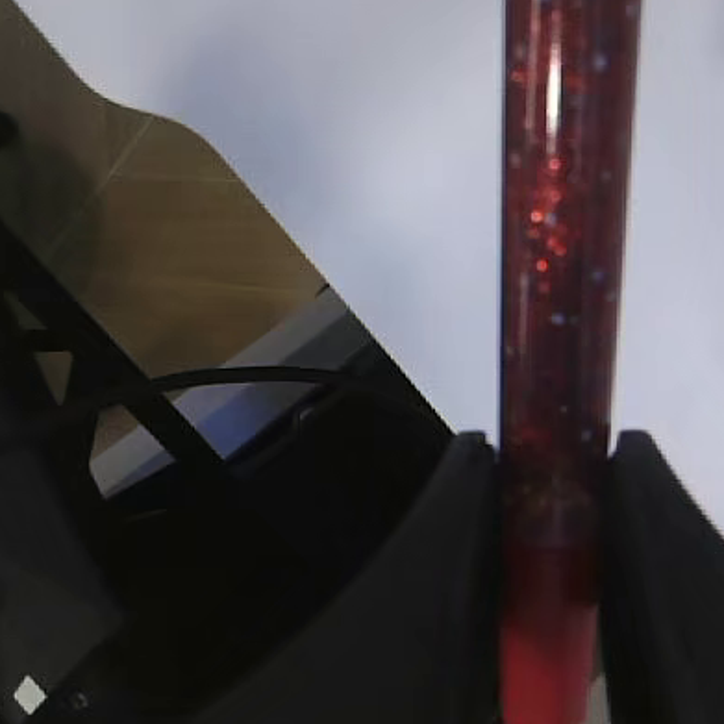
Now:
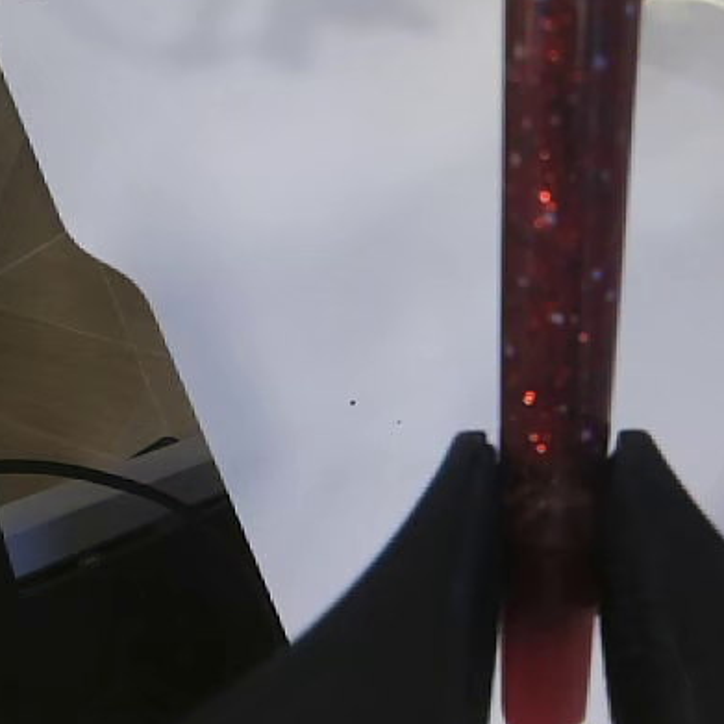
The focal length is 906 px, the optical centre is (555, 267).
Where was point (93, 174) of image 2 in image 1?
[88, 2]
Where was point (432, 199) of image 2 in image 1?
out of view
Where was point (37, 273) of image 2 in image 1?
[160, 134]
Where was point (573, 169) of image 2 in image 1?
moved
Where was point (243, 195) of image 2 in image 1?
out of view
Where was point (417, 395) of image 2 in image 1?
hidden
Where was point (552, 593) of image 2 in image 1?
moved
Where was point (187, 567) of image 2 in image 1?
[395, 397]
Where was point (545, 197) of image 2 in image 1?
moved
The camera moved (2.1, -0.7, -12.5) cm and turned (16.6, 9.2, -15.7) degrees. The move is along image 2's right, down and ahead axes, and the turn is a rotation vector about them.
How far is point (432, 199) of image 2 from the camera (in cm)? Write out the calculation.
In image 1: out of view, so can't triangulate
Estimated depth ≈ 43.0 cm
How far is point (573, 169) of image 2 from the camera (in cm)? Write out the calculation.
In image 1: it moved, so can't triangulate
Estimated depth ≈ 9.0 cm
